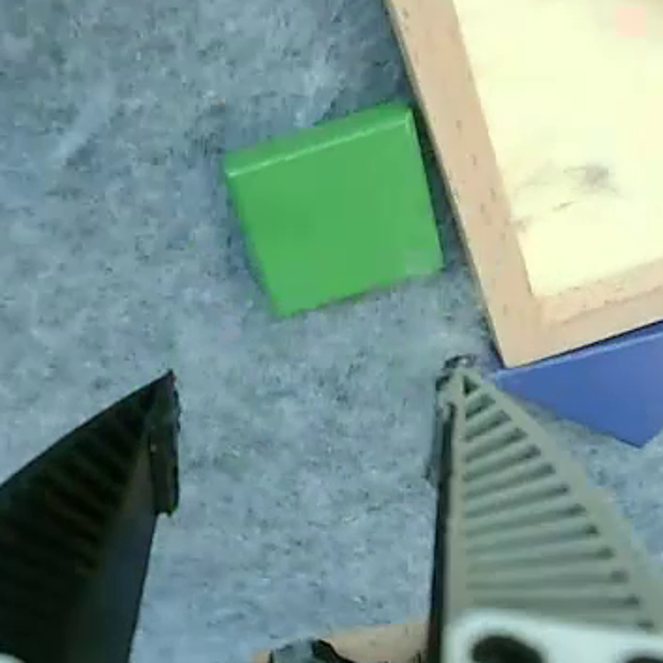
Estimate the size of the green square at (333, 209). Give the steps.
True size ≈ 3.5 cm
Opposite edges: (243, 237), (426, 182)
Size in the image = √((426 − 243)² + (237 − 182)²) = 191 px
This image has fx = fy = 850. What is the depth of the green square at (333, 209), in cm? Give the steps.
Depth = focal length × true size ÷ size in the image = 850 × 3.5 ÷ 191 = 15.6 cm
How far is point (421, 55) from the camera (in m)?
0.141
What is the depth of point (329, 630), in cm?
24.0
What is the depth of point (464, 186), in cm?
15.4
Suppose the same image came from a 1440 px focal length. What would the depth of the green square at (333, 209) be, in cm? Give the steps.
Depth = focal length × true size ÷ size in the image = 1440 × 3.5 ÷ 191 = 26.4 cm
